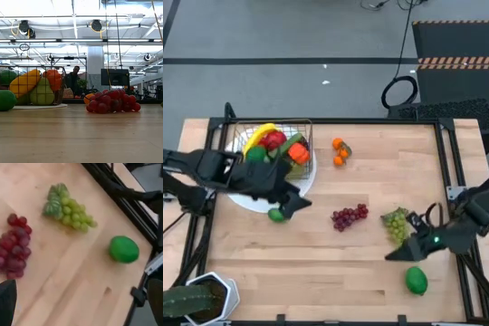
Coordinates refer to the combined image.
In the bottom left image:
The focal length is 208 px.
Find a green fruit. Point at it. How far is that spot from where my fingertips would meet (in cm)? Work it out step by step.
Where the fingertips would meet: at (81, 289), depth ≈ 11.0 cm
Green fruit: at (123, 249), depth ≈ 51.9 cm
Ahead = object depth - fingertip depth = 51.9 - 11.0 = 40.9 cm
Right of the fingertips ≈ 14.3 cm
Down from the fingertips ≈ -2.8 cm
Straight-line distance = √(ahead² + right² + down²) = √(40.9² + 14.3² + (-2.8)²) = 43.4 cm
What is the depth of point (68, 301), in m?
0.451
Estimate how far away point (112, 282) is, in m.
0.537
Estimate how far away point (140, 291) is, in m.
0.575
